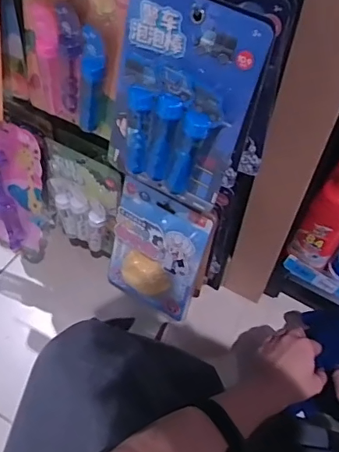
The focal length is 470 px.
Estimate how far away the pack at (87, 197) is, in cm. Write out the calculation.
Opposite edges: (45, 138), (109, 256)
True size ≈ 20.6 cm
Apparent size = √((109 - 45)² + (256 - 138)²) = 134 px
Distance = focal length · true size / apparent size = 470 · 20.6 / 134 = 72.3 cm
